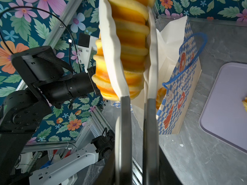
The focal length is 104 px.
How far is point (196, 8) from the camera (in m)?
0.522
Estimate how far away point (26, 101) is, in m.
0.209
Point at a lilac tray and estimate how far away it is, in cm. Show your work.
Position in the image: (238, 128)
Endpoints: (238, 63), (238, 149)
Span in pixels = 149 - 63 = 86 px
Actual span: about 28.5 cm
Distance from the camera = focal length * actual span / span in pixels = 104 * 28.5 / 86 = 34.5 cm
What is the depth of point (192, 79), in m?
0.352
